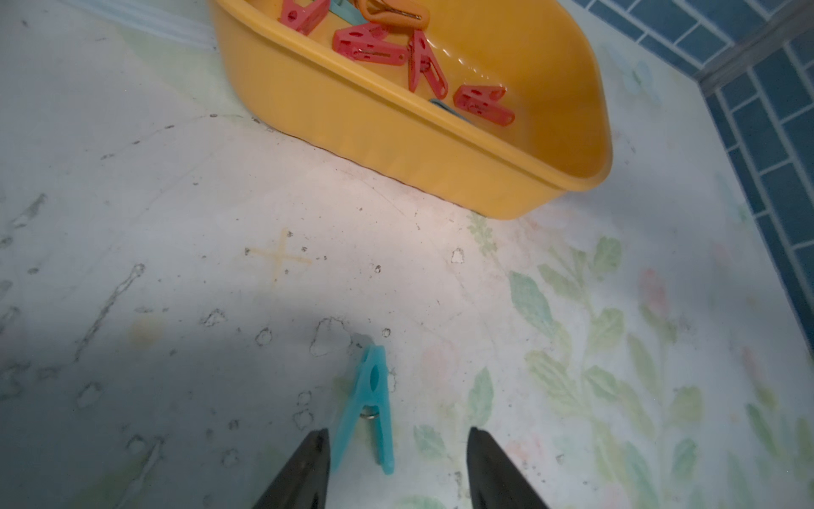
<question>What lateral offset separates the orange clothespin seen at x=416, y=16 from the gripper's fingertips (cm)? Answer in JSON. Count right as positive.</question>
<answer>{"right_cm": 1.5}</answer>
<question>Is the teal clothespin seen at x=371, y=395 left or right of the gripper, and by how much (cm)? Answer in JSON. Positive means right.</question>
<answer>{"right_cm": -1.3}</answer>
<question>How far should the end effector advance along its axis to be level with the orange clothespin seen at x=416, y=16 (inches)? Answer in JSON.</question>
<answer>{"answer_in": 8.6}</answer>
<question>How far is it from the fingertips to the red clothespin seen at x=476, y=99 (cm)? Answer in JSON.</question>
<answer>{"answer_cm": 23.9}</answer>
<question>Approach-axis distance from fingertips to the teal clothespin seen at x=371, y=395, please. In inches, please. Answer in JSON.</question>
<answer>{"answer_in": 1.4}</answer>
